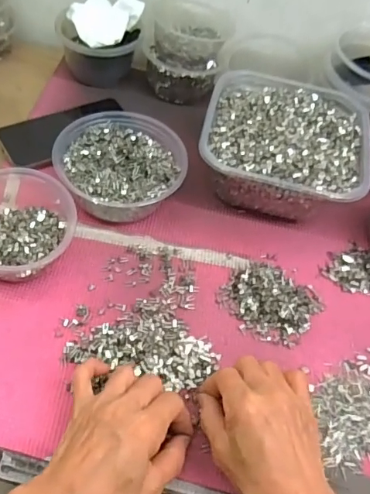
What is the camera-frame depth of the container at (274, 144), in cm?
52.9
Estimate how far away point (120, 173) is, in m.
0.48
